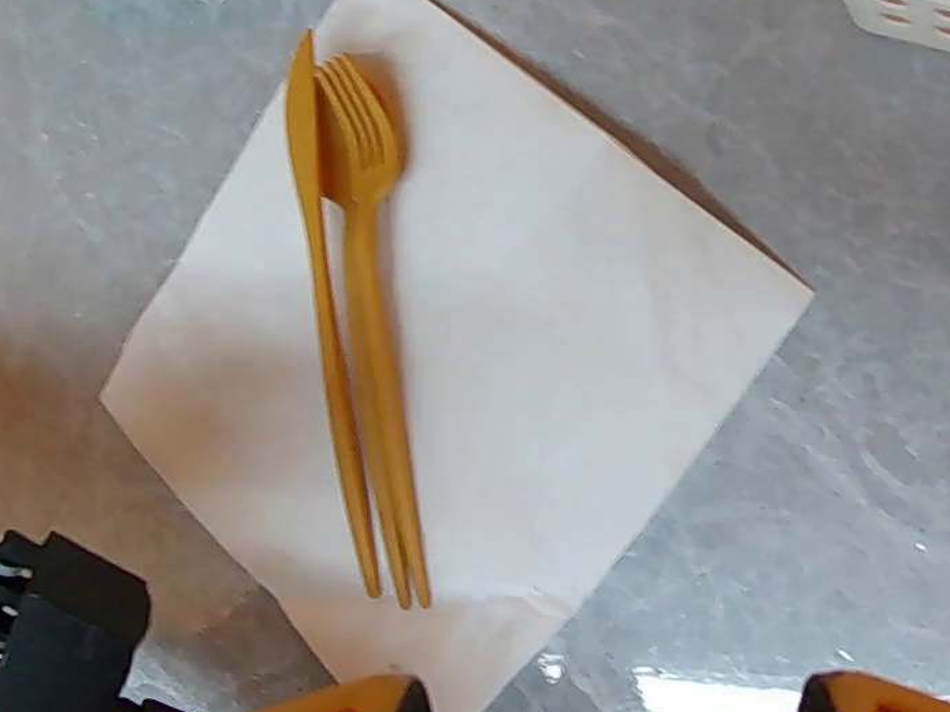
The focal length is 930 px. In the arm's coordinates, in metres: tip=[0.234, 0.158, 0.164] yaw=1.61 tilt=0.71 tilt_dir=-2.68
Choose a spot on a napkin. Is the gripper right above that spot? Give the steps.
Napkin: at (585, 323)
Going straight down, the gripper lands at: (801, 497)
Gap right in the image ≈ -0.062 m
Gap up in the image ≈ 0.050 m
Image right, in the arm's axes = (cos(yaw), sin(yaw)) = (cos(1.61), sin(1.61)) = (-0.039, 0.999)
Image up, in the arm's axes = (-sin(yaw), cos(yaw)) = (-0.999, -0.039)
Move = gap right * image right + gap up * image up = -0.062 * (-0.039, 0.999) + 0.050 * (-0.999, -0.039) = (-0.048, -0.064) m
Target = tip + move = (0.234, 0.158) + (-0.048, -0.064) = (0.186, 0.094) m
Length of the move = sqrt((-0.048)^2 + (-0.064)^2) = 0.080 m
Lined up (within 0.02 m)? 0.080 >= 0.02, so no
